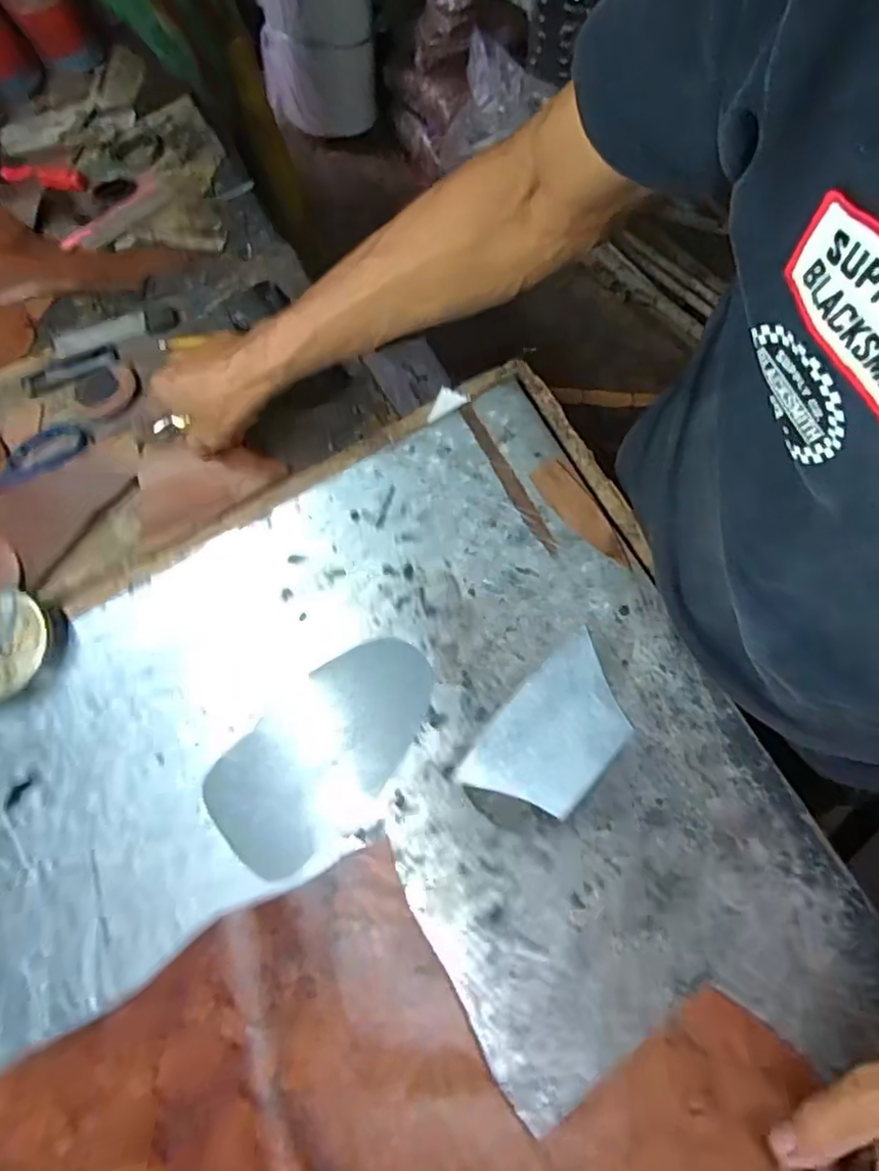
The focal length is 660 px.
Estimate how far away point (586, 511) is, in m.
0.490
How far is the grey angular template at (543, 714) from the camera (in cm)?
43.9
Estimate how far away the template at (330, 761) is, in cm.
44.8
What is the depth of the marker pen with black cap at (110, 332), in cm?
61.9
